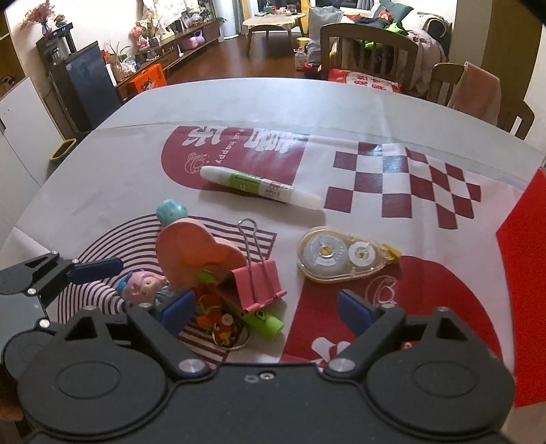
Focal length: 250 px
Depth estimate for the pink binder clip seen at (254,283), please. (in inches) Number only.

7.0

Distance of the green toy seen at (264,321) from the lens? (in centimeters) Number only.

17.9

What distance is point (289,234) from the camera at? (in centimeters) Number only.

23.9

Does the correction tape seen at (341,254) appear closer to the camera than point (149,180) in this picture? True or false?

true

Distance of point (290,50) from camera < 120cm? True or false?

false

